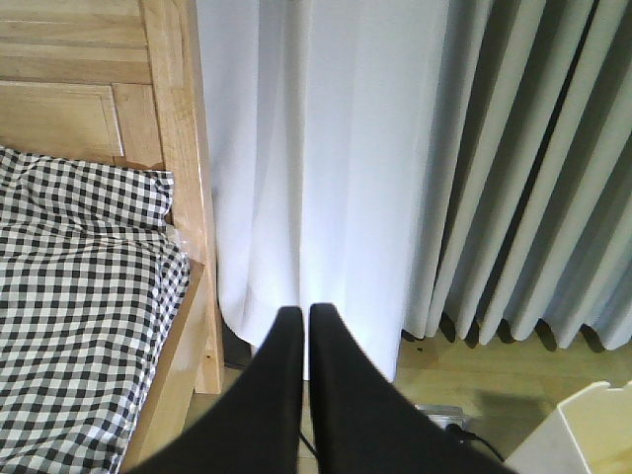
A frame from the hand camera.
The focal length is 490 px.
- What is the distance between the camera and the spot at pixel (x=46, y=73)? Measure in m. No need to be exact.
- 0.76 m
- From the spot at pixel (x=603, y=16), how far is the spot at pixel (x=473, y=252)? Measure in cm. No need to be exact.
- 57 cm
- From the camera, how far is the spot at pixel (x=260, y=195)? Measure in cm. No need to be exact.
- 97 cm
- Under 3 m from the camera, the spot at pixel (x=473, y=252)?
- yes
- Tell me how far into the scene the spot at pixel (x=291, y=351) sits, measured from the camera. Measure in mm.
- 93 mm
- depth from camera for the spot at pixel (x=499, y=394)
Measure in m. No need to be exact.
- 1.22 m
